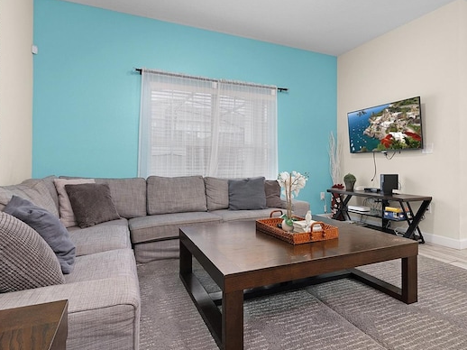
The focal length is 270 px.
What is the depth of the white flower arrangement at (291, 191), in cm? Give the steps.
Endpoints: (299, 172), (283, 222)
Physical size ≈ 37.2 cm
Size in pixels = √((299 − 283)² + (222 − 172)²) = 52 px
Depth = focal length × physical size / size in pixels = 270 × 37.2 / 52 = 193.2 cm
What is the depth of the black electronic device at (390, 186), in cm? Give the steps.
Endpoints: (389, 173), (389, 195)
Physical size ≈ 26.9 cm
Size in pixels = 195 − 173 = 22 px
Depth = focal length × physical size / size in pixels = 270 × 26.9 / 22 = 330.1 cm
